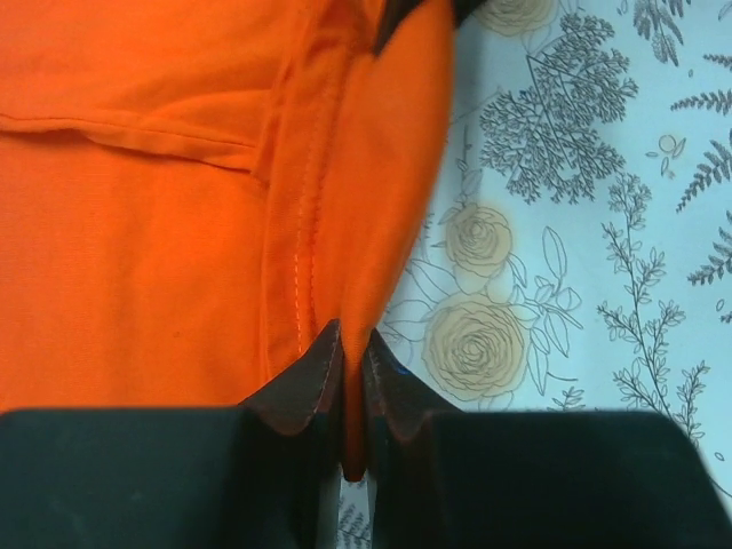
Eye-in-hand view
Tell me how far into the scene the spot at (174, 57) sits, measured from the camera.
16.1cm.
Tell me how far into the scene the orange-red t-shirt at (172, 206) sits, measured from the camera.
16.0cm.
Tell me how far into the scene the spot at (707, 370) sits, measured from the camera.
17.3cm.
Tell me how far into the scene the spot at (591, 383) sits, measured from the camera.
16.9cm.
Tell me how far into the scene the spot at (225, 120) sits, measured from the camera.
15.9cm.
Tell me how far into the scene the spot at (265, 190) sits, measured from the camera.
16.1cm.
